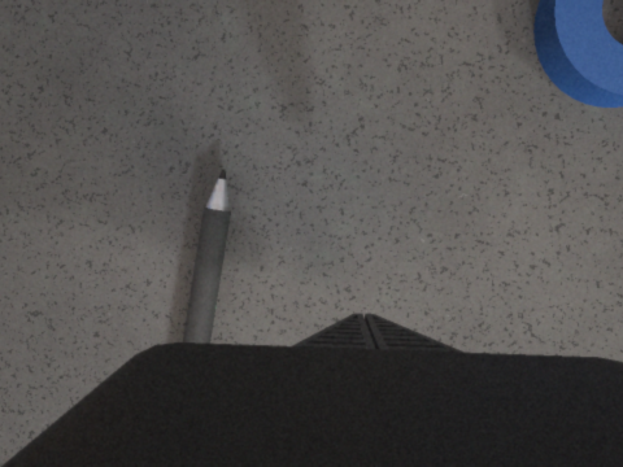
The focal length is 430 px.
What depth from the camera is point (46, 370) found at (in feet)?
0.69

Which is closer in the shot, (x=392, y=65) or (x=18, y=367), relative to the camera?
(x=392, y=65)

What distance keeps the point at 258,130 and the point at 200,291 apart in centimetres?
7.7

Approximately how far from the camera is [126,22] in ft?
0.65

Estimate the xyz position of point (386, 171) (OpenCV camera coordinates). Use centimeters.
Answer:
(3.4, -2.8, 19.2)

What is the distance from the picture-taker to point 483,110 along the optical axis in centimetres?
18.7

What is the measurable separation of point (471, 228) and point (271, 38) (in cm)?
12.4

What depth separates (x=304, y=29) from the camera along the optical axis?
19.1 cm

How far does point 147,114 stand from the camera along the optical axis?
0.20 metres

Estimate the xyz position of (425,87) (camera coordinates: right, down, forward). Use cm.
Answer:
(5.1, -6.5, 18.8)

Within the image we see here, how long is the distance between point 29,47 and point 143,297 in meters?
0.13

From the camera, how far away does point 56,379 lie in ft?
0.69

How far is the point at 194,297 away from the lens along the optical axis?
0.626ft

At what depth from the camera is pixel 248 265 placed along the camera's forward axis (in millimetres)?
200

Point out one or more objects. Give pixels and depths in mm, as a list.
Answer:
- marker [208,265]: 189 mm

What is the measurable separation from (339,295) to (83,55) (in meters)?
0.16
